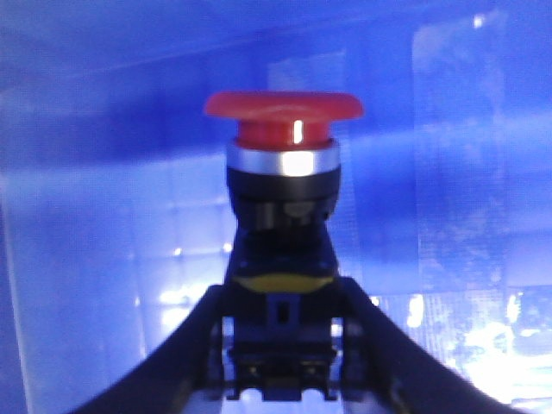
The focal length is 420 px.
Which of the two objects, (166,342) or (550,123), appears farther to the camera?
(550,123)

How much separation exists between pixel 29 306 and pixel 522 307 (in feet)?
0.718

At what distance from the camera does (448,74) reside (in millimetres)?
159

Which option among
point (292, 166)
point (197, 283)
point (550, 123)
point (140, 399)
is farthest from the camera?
point (197, 283)

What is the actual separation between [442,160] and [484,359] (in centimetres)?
7.7

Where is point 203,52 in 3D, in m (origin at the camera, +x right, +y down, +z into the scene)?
(-0.030, -0.061, 0.180)

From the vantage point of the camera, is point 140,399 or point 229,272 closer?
point 140,399

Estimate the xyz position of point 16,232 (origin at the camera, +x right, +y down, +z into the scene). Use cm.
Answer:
(-12.6, 1.7, 21.1)

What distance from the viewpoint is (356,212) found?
0.563 ft

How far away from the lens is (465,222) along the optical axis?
0.162m

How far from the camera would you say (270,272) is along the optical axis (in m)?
0.095

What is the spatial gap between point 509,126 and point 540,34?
33 mm

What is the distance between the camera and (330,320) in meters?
0.094

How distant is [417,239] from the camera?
6.57 inches

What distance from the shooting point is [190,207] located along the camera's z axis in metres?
0.190

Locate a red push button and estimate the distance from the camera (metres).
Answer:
(283, 116), 0.089 metres

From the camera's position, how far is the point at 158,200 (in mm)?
193

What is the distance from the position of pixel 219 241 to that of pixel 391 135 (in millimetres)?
85
